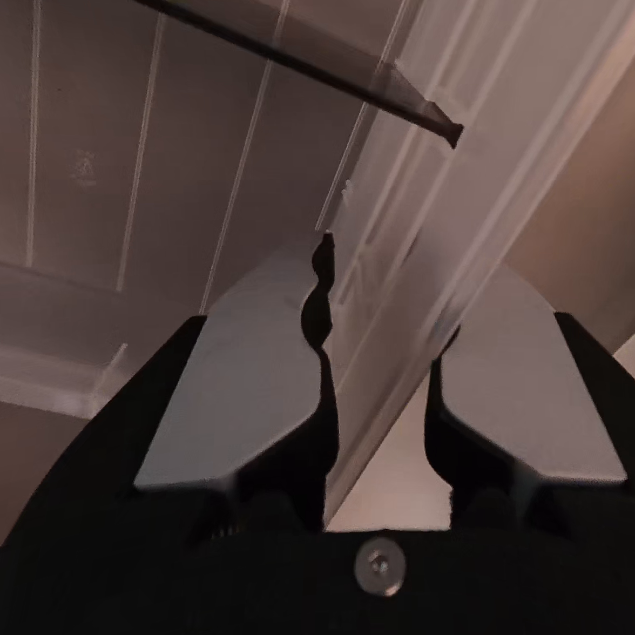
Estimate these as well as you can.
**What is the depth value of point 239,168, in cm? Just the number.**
17

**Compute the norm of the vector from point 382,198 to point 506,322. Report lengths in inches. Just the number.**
2

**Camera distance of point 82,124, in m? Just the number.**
0.16

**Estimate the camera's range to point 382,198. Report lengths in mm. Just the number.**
122

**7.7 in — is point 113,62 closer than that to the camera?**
yes

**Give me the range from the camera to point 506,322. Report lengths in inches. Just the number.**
3

